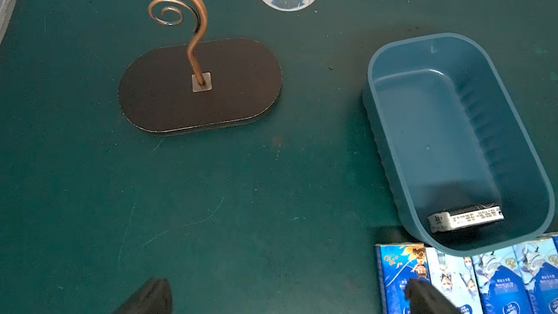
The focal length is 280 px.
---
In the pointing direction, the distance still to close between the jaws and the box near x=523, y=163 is 21.4 cm.
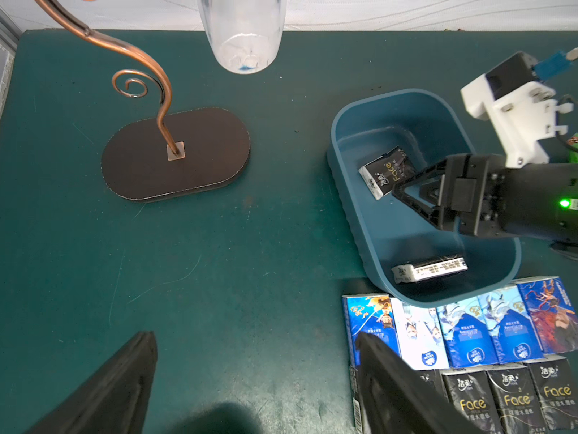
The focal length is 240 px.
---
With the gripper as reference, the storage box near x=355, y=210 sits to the right.
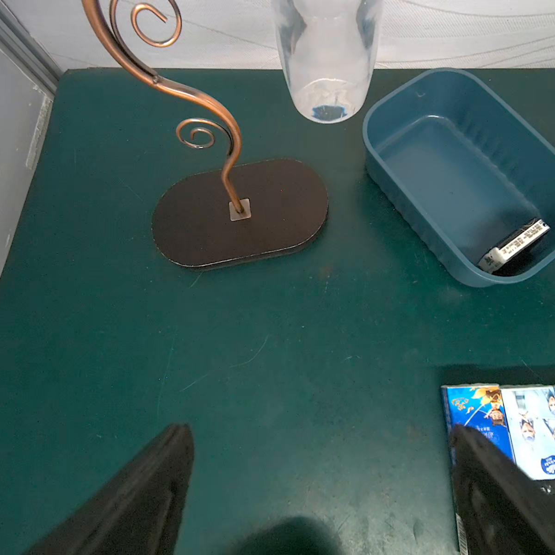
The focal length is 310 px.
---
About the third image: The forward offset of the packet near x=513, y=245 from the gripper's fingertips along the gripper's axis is 24.3 cm.
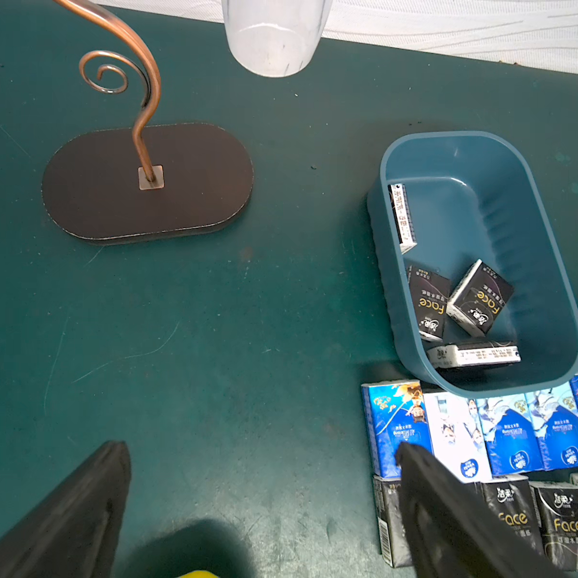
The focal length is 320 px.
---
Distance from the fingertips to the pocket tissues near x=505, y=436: 31.4 cm.
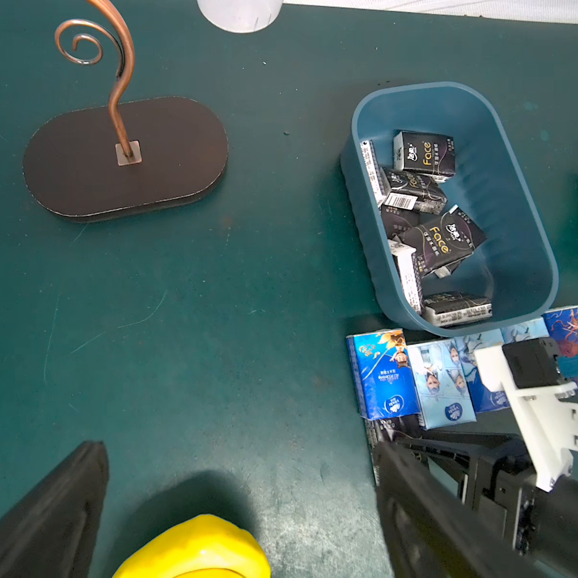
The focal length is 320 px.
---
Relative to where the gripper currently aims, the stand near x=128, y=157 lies 11.9 cm left and 4.2 cm up.
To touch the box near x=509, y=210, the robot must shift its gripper 26.8 cm right, 0.1 cm up and 25.5 cm forward.
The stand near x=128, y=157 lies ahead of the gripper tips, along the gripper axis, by 30.1 cm.
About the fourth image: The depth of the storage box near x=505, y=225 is 34.2 cm.
